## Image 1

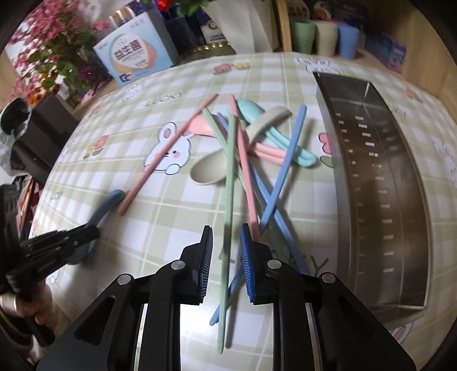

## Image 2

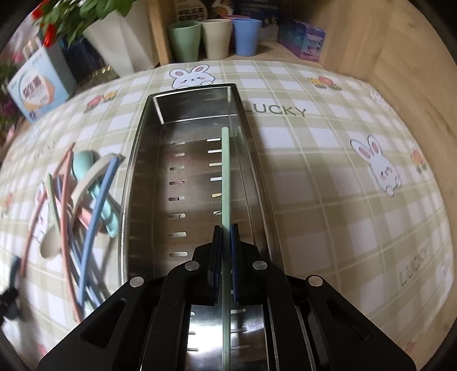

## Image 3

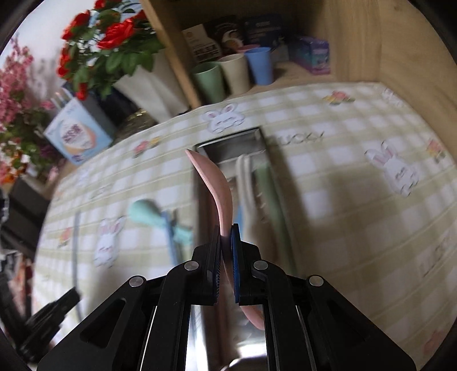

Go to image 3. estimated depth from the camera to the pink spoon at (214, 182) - 11.7 centimetres
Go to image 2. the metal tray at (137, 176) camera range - 12.0 centimetres
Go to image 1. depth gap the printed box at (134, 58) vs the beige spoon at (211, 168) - 25.3 centimetres
